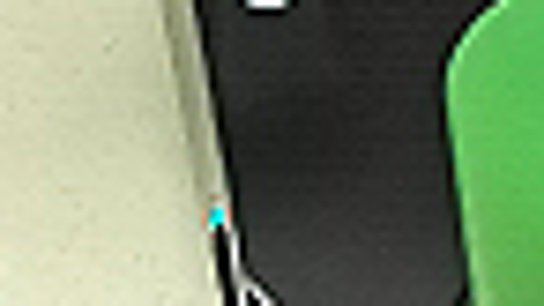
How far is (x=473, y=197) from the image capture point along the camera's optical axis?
0.14m

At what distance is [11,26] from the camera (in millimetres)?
718

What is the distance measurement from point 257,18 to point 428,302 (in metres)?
0.21

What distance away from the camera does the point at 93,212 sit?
0.72 m

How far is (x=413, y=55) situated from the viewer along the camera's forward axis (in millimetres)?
446

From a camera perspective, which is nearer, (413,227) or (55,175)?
(413,227)

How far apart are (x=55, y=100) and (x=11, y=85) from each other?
0.05 m

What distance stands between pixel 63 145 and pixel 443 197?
0.42 metres

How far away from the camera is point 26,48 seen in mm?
716

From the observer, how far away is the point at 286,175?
0.43 m

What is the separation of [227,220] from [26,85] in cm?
36.2

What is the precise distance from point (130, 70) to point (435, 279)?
418 millimetres

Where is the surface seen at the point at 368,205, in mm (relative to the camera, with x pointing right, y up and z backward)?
(62, -33, -431)

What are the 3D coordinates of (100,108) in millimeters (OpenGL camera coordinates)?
(-168, 47, -706)

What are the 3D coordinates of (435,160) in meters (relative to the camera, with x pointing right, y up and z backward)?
(0.107, -0.005, -0.435)

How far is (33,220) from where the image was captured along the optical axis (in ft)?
2.34

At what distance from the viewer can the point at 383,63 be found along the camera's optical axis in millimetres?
446

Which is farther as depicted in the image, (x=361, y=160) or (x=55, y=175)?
(x=55, y=175)

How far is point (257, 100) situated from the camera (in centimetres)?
44.1

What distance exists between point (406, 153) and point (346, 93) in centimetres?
5.5
